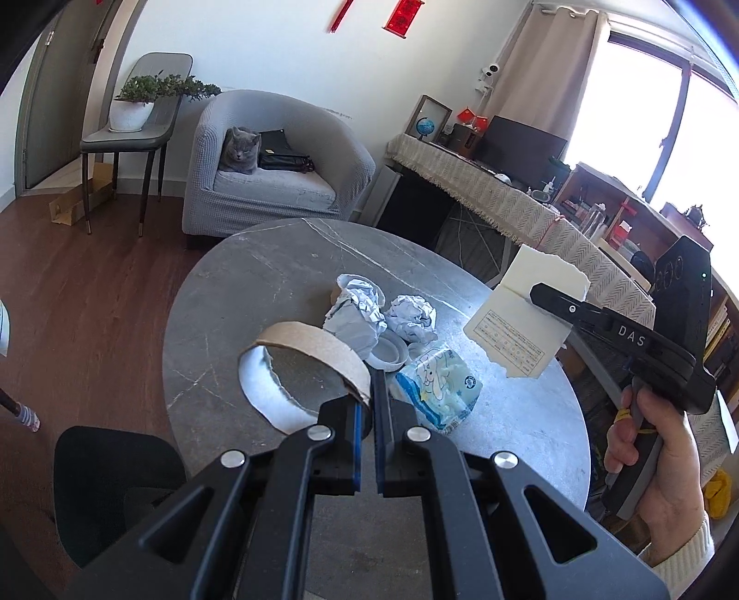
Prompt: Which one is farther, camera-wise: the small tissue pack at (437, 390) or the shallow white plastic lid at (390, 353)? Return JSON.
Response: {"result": "shallow white plastic lid"}

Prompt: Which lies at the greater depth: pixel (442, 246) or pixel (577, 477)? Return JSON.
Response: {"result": "pixel (442, 246)"}

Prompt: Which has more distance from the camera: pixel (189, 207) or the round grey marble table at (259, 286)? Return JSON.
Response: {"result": "pixel (189, 207)"}

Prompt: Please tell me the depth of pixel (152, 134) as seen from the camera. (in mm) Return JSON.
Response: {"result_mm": 738}

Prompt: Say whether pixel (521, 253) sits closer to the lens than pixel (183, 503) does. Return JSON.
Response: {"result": false}

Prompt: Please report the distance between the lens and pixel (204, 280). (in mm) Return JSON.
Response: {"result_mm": 209}

